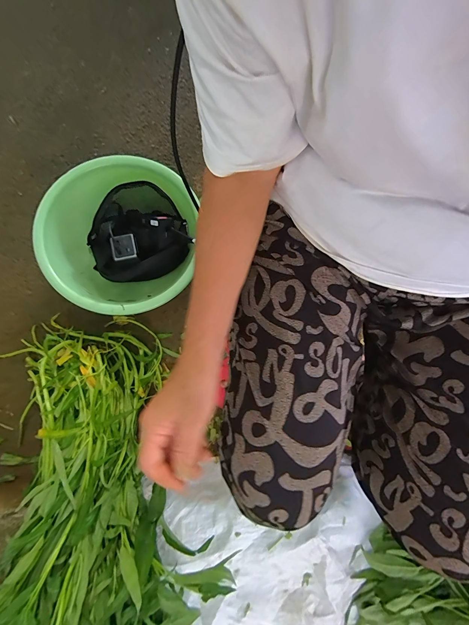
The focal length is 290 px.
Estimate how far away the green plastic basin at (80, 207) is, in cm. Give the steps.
Opposite edges: (32, 233), (195, 233)
True size ~ 39.2 cm
Size in pixels = 195 - 32 = 163 px
Distance from the camera = focal length * true size / size in pixels = 290 * 39.2 / 163 = 69.7 cm
